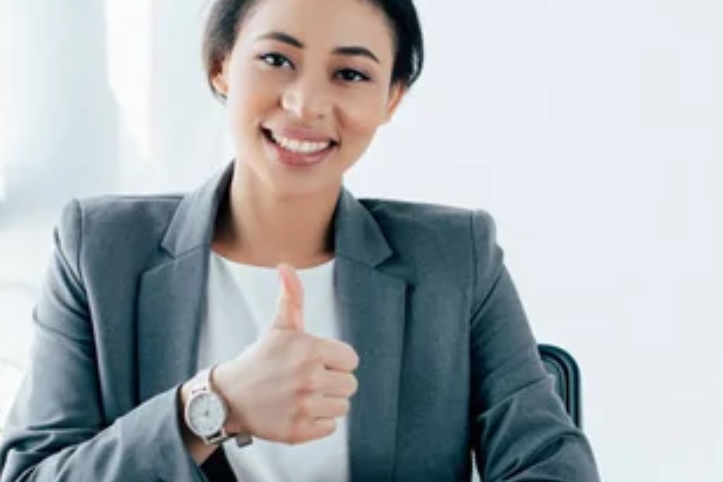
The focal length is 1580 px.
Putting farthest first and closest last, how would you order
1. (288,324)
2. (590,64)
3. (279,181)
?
(590,64) > (279,181) > (288,324)

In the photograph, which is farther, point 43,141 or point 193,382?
point 43,141

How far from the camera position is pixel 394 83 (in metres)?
1.94

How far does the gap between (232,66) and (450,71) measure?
1584 mm

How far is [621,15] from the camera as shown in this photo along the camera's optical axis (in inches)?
132

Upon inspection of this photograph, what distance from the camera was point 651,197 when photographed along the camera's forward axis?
11.1 feet

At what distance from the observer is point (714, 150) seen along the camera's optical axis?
11.0 feet

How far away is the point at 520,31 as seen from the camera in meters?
3.39

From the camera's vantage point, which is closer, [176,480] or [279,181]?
[176,480]

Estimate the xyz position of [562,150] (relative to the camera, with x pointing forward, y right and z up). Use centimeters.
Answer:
(339, 43, 19)

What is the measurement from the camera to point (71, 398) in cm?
176

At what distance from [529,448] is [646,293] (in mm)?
1691

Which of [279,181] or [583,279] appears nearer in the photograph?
[279,181]

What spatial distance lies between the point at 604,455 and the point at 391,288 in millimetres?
1700

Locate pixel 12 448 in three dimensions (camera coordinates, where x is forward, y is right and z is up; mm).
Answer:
(1734, -386, -229)

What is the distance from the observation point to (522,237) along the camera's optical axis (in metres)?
3.41

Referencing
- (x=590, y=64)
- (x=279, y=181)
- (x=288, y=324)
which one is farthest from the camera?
(x=590, y=64)

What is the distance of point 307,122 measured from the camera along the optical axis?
180 centimetres

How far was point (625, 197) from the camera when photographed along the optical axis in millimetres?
3379

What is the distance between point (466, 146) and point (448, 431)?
165 centimetres

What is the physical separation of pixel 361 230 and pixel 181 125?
1585mm

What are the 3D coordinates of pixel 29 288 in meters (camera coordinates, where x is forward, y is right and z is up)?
(3.48, -0.74, -0.11)

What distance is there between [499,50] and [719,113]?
0.48 m
